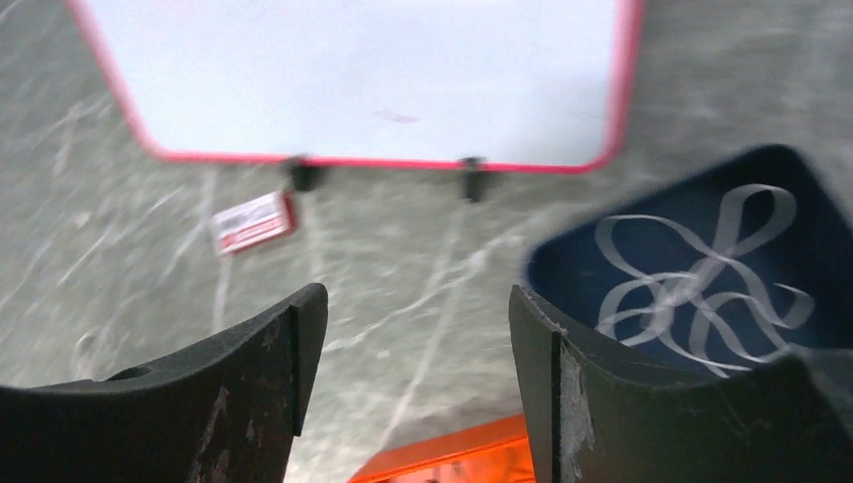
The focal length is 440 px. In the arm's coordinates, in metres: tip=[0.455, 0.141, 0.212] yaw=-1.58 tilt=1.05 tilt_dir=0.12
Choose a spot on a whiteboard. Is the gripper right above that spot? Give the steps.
Whiteboard: at (371, 83)
Where the gripper would land: (484, 304)
Gap right in the image: about -0.069 m
Gap up in the image: about 0.156 m
Image right, in the arm's axes = (cos(yaw), sin(yaw)) = (cos(-1.58), sin(-1.58)) = (-0.009, -1.000)
Image up, in the arm's axes = (-sin(yaw), cos(yaw)) = (1.000, -0.009)
Move = gap right * image right + gap up * image up = -0.069 * (-0.009, -1.000) + 0.156 * (1.000, -0.009) = (0.157, 0.068) m
Goal = tip + move = (0.455, 0.141) + (0.157, 0.068) = (0.612, 0.209) m
Length of the move = sqrt(0.157^2 + 0.068^2) = 0.171 m
Lined up (within 0.02 m)? 0.171 >= 0.02, so no
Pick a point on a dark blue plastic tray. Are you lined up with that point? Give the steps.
Dark blue plastic tray: at (798, 262)
Where the gripper would land: (484, 304)
Gap right in the image: about 0.218 m
Gap up in the image: about 0.028 m
Image right, in the arm's axes = (cos(yaw), sin(yaw)) = (cos(-1.58), sin(-1.58)) = (-0.009, -1.000)
Image up, in the arm's axes = (-sin(yaw), cos(yaw)) = (1.000, -0.009)
Move = gap right * image right + gap up * image up = 0.218 * (-0.009, -1.000) + 0.028 * (1.000, -0.009) = (0.026, -0.218) m
Goal = tip + move = (0.455, 0.141) + (0.026, -0.218) = (0.481, -0.077) m
Length of the move = sqrt(0.026^2 + (-0.218)^2) = 0.220 m
Lined up (within 0.02 m)? 0.220 >= 0.02, so no
